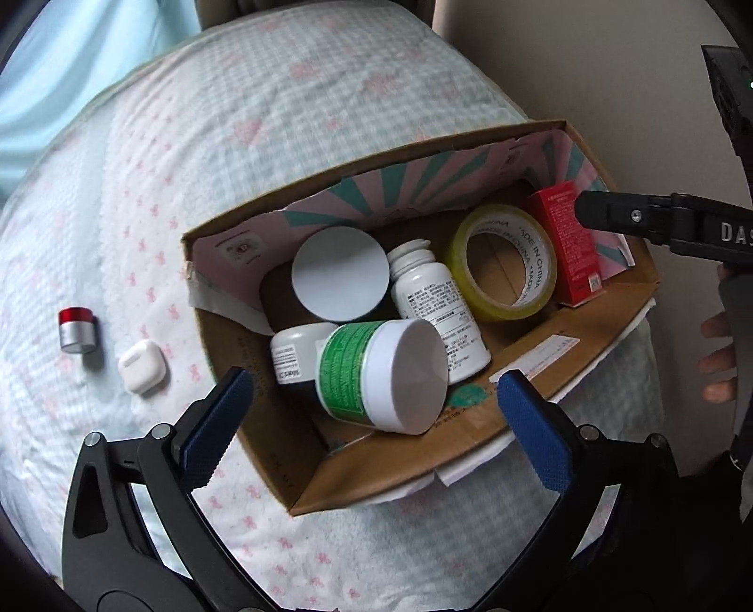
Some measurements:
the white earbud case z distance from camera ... 20.1 cm
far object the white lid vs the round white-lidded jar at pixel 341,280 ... The round white-lidded jar
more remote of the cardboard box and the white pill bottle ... The white pill bottle
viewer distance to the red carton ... 21.3 cm
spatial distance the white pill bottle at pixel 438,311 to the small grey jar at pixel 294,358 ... 10.0 cm
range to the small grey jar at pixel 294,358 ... 17.3 cm
